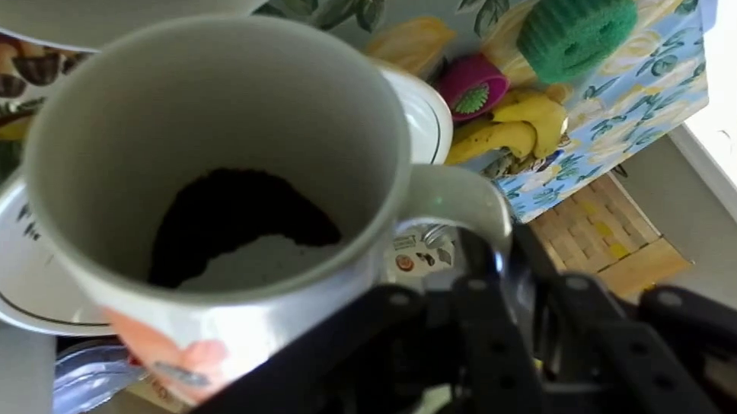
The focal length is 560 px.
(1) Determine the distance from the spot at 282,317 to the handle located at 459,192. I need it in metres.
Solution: 0.064
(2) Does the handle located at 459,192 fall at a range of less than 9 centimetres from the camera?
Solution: nope
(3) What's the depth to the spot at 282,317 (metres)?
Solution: 0.121
